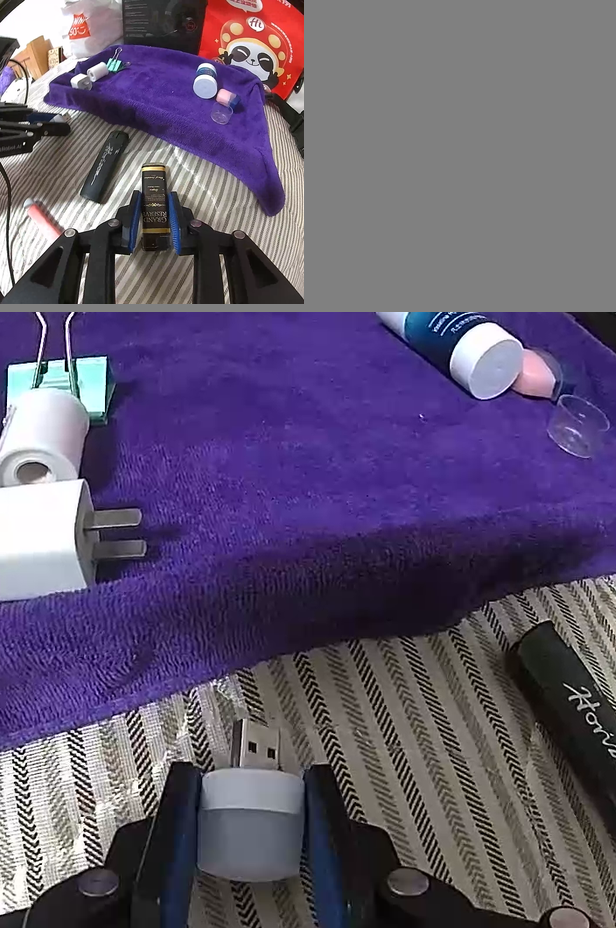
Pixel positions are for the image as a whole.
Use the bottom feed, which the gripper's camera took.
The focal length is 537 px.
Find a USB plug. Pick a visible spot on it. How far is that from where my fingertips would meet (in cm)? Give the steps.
Where the fingertips would meet: pixel (247, 783), depth ~ 13.1 cm
USB plug: pixel (250, 807), depth ~ 10.4 cm
Ahead = object depth - fingertip depth = 10.4 - 13.1 = -2.7 cm
Right of the fingertips ~ 0.1 cm
Down from the fingertips ~ -0.2 cm
Straight-line distance = sqrt(ahead**2 + right**2 + down**2) = sqrt((-2.7)**2 + 0.1**2 + (-0.2)**2) = 2.7 cm
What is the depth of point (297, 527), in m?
0.164
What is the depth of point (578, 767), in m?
0.126
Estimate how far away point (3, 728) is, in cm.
12.2
